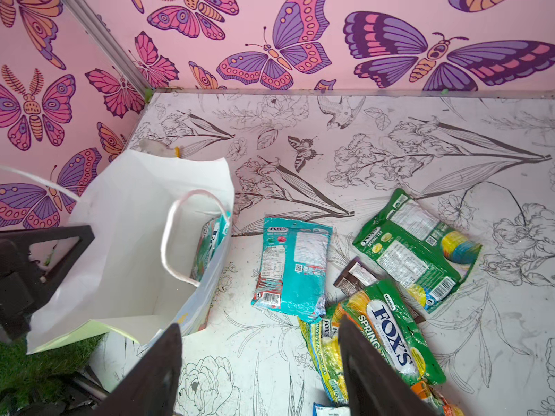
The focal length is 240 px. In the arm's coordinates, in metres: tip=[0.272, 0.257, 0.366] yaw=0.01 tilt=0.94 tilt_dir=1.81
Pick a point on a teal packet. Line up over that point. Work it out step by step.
Teal packet: at (289, 292)
Where the gripper would land: (316, 324)
Error right in the image ≈ -0.038 m
Error up in the image ≈ 0.046 m
Image right, in the arm's axes = (cos(yaw), sin(yaw)) = (cos(0.01), sin(0.01)) = (1.000, 0.010)
Image up, in the arm's axes = (-sin(yaw), cos(yaw)) = (-0.010, 1.000)
Move = error right × image right + error up × image up = -0.038 × (1.000, 0.010) + 0.046 × (-0.010, 1.000) = (-0.038, 0.046) m
Target = tip + move = (0.272, 0.257) + (-0.038, 0.046) = (0.234, 0.303) m
Length of the move = √((-0.038)² + 0.046²) = 0.060 m
Lined up already (within 0.02 m)? 0.060 ≥ 0.02, so no
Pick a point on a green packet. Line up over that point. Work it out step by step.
Green packet: at (428, 256)
Where the gripper would land: (316, 324)
Error right in the image ≈ 0.184 m
Error up in the image ≈ 0.090 m
Image right, in the arm's axes = (cos(yaw), sin(yaw)) = (cos(0.01), sin(0.01)) = (1.000, 0.010)
Image up, in the arm's axes = (-sin(yaw), cos(yaw)) = (-0.010, 1.000)
Move = error right × image right + error up × image up = 0.184 × (1.000, 0.010) + 0.090 × (-0.010, 1.000) = (0.183, 0.092) m
Target = tip + move = (0.272, 0.257) + (0.183, 0.092) = (0.455, 0.349) m
Length of the move = √(0.183² + 0.092²) = 0.205 m
Lined up already (within 0.02 m)? 0.205 ≥ 0.02, so no
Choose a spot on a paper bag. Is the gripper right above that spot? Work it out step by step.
Paper bag: at (118, 292)
Where the gripper would land: (316, 324)
Error right in the image ≈ -0.235 m
Error up in the image ≈ 0.037 m
Image right, in the arm's axes = (cos(yaw), sin(yaw)) = (cos(0.01), sin(0.01)) = (1.000, 0.010)
Image up, in the arm's axes = (-sin(yaw), cos(yaw)) = (-0.010, 1.000)
Move = error right × image right + error up × image up = -0.235 × (1.000, 0.010) + 0.037 × (-0.010, 1.000) = (-0.235, 0.035) m
Target = tip + move = (0.272, 0.257) + (-0.235, 0.035) = (0.037, 0.292) m
Length of the move = √((-0.235)² + 0.035²) = 0.238 m
Lined up (within 0.02 m)? 0.238 ≥ 0.02, so no
